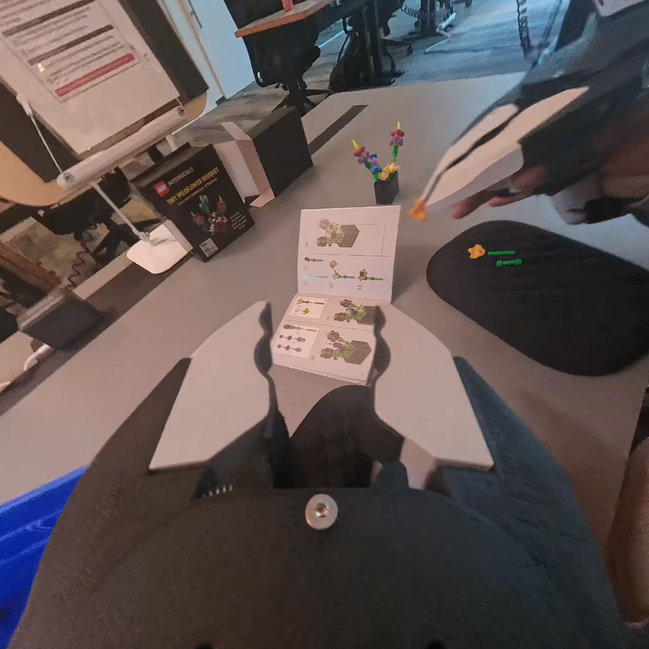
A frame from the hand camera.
Question: Report the depth value at the black mat at [548, 316].
Answer: 226 millimetres

Question: What is the distance between the camera and the open instruction booklet at [345, 267]?
Answer: 314 millimetres

Question: the depth at the black set box at [196, 203]?
Answer: 403 millimetres

